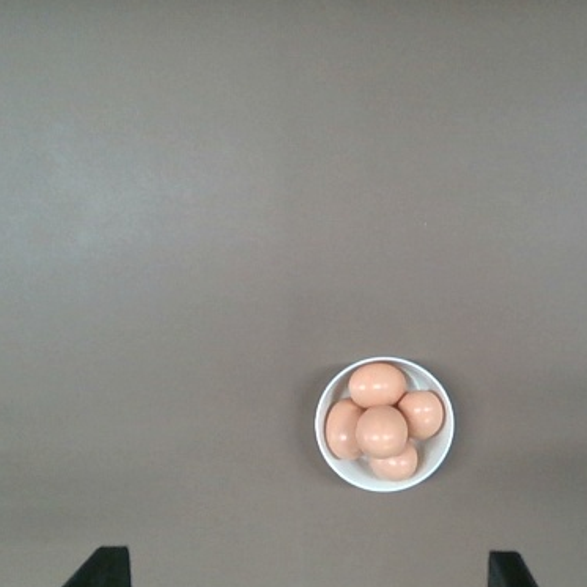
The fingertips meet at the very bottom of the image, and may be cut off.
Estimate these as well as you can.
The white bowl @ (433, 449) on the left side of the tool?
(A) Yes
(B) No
(B)
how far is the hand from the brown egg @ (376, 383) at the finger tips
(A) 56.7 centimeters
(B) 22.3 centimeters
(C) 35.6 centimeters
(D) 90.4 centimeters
(C)
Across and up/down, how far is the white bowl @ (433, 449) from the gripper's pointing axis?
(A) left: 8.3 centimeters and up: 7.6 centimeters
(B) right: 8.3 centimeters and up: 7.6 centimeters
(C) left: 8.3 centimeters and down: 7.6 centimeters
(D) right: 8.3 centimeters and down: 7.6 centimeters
(D)
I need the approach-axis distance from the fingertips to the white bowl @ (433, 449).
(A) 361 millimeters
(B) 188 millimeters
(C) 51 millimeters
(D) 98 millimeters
(A)
